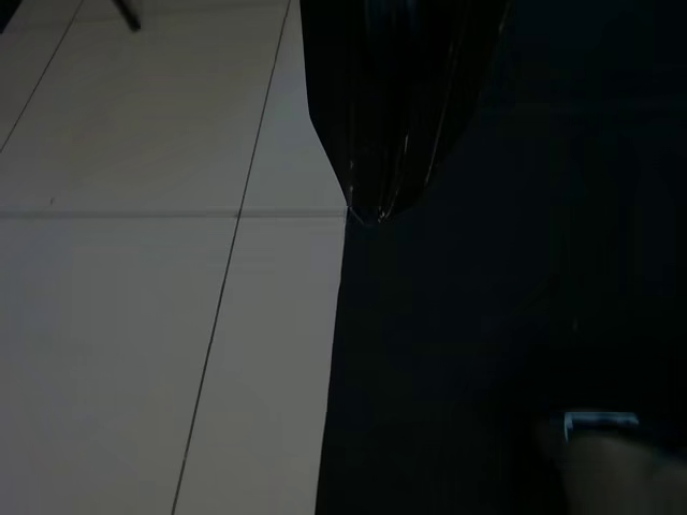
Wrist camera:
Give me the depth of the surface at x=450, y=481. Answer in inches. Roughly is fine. Approx. 20 inches
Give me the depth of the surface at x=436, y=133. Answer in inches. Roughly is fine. Approx. 3 inches
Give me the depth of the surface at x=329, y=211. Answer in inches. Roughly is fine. Approx. 27 inches
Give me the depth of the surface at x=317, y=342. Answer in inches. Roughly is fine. Approx. 24 inches
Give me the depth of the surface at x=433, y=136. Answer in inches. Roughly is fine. Approx. 3 inches
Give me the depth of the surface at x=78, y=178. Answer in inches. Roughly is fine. Approx. 33 inches
